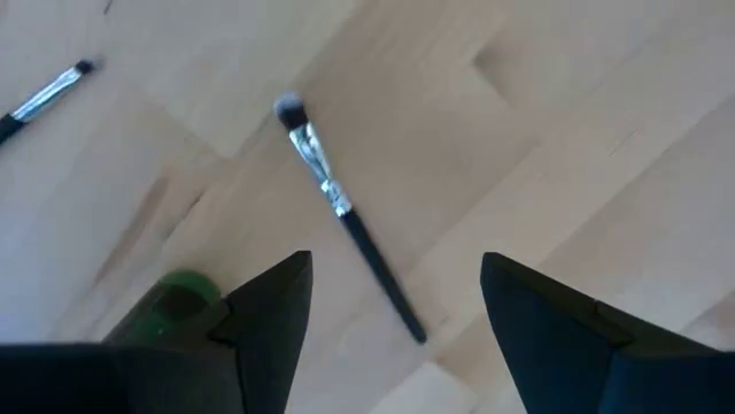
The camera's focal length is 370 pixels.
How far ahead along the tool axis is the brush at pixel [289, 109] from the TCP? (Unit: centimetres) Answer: 6.0cm
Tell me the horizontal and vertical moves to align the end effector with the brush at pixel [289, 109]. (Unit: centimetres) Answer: 4.1cm to the left, 3.8cm up
